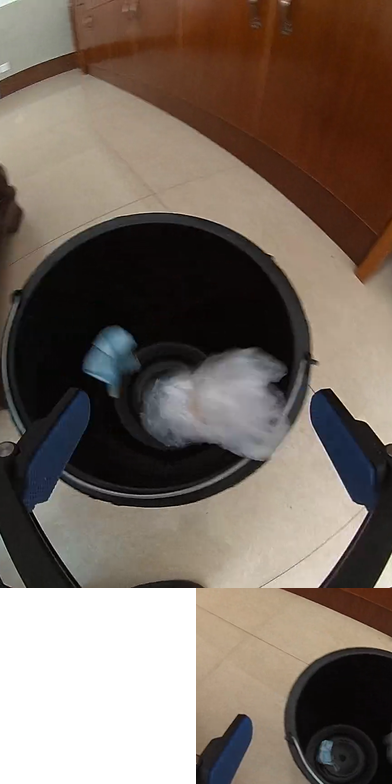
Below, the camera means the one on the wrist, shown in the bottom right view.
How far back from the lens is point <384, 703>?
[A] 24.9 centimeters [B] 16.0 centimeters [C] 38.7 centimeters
[C]

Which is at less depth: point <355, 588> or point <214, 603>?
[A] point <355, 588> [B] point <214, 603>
[A]

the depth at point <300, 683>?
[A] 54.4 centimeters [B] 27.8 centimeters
[B]

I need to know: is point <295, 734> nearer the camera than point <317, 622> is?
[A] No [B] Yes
[B]

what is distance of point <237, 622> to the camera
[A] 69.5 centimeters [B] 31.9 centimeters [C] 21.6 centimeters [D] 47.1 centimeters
[A]

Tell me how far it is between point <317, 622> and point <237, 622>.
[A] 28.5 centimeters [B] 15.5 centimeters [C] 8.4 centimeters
[A]

